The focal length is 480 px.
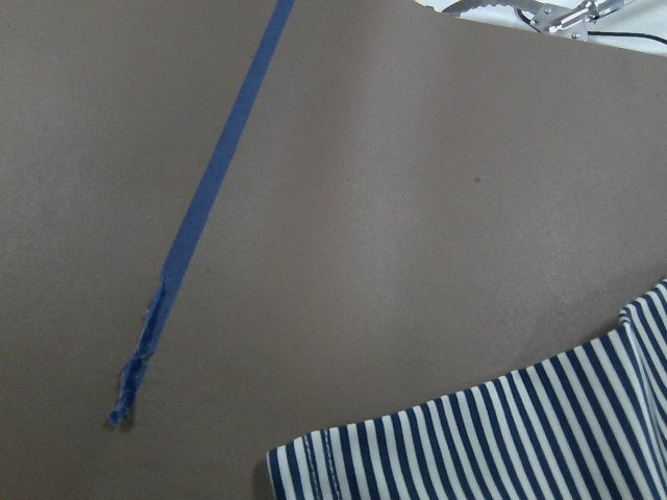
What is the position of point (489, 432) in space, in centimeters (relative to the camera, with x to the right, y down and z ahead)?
(5.7, 6.6, 17.7)

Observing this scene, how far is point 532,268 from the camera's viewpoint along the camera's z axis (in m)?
0.211

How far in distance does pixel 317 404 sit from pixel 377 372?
2.6cm

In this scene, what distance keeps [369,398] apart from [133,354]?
9.1cm

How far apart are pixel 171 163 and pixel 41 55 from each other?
0.353 feet

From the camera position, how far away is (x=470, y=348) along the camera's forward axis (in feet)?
0.633

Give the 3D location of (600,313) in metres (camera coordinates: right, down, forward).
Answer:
(0.112, 0.025, 0.203)

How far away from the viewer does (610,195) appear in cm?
23.1

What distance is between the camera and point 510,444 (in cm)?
17.6

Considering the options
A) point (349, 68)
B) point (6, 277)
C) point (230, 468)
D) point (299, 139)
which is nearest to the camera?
point (230, 468)

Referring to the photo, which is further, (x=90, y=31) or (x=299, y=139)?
(x=90, y=31)

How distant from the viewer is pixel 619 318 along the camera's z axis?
0.183 meters

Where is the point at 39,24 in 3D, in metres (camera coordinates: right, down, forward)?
(-0.166, -0.129, 0.272)

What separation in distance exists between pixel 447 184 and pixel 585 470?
12.9 cm

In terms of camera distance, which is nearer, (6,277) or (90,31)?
(6,277)

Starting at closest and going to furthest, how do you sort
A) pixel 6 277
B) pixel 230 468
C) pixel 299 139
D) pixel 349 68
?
pixel 230 468 → pixel 6 277 → pixel 299 139 → pixel 349 68

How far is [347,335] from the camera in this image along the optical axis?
193mm

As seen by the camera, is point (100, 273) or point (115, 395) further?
point (100, 273)

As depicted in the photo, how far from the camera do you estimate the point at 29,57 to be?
0.849ft

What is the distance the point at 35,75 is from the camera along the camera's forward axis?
253 millimetres

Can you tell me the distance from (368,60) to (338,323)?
0.503 feet

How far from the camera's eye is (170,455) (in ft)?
0.556

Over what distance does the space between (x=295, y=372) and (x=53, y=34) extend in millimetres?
234
